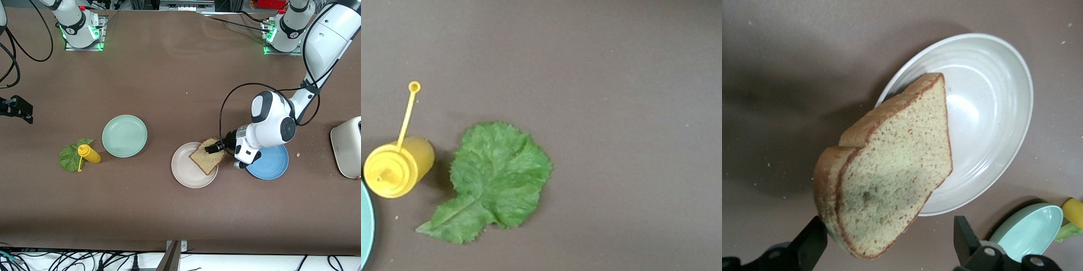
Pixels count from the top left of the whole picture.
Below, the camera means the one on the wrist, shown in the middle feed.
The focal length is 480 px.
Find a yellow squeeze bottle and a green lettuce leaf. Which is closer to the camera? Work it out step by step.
Yellow squeeze bottle: pixel (396, 167), depth ≈ 40.9 cm
Green lettuce leaf: pixel (492, 181), depth ≈ 54.8 cm
Compare the depths: 40.9 < 54.8
Closer: yellow squeeze bottle
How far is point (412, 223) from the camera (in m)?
0.564
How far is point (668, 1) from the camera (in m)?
0.557
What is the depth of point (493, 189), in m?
0.548
